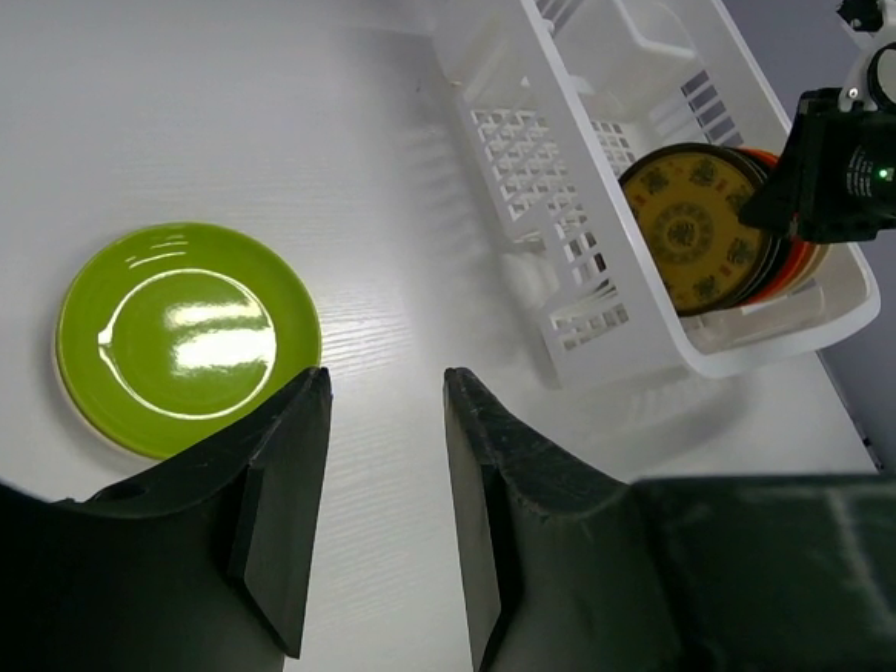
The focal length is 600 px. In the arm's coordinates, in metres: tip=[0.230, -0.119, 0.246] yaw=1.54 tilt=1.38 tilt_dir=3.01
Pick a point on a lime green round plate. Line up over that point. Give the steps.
Lime green round plate: at (188, 334)
Spot straight below the gripper: (212, 511)
Offset right in the picture ≈ -0.030 m
Offset up in the picture ≈ 0.102 m
Picture right, in the arm's axes = (cos(yaw), sin(yaw)) = (cos(1.54), sin(1.54)) = (0.031, 1.000)
Picture up, in the arm's axes = (-sin(yaw), cos(yaw)) = (-1.000, 0.031)
Move = offset right * picture right + offset up * picture up = -0.030 * (0.031, 1.000) + 0.102 * (-1.000, 0.031) = (-0.103, -0.027) m
Target = tip + move = (0.230, -0.119) + (-0.103, -0.027) = (0.127, -0.146) m
Length of the move = sqrt((-0.103)^2 + (-0.027)^2) = 0.106 m
Lined up before moving (within 0.02 m)? 0.106 >= 0.02, so no
